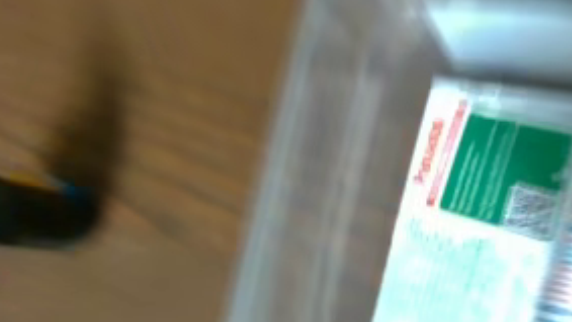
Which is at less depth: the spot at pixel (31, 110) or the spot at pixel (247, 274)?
The closer one is the spot at pixel (247, 274).
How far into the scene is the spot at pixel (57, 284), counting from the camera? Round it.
Around 14 inches.
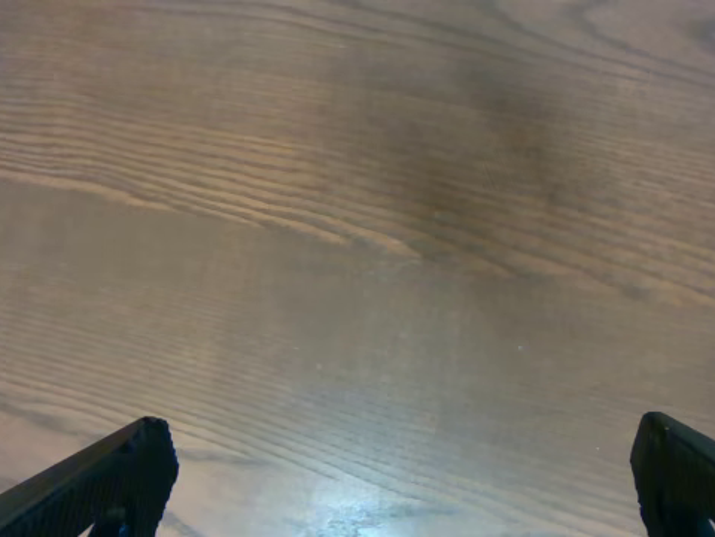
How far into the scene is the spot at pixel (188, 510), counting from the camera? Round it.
Around 15 inches.
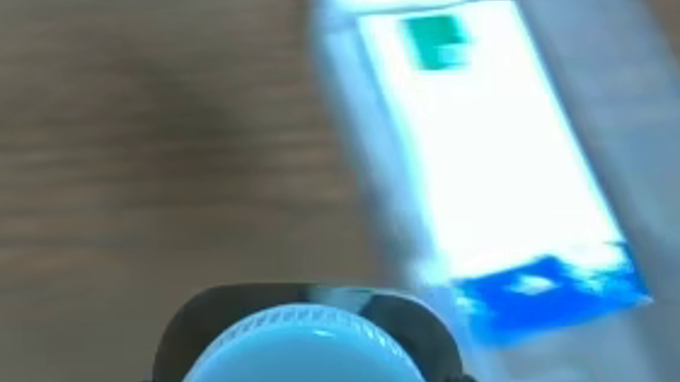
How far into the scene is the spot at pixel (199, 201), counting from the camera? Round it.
Around 15 inches.
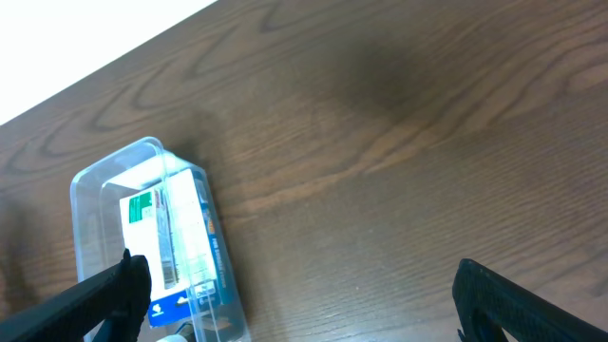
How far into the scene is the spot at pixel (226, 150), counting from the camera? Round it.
Around 17 inches.
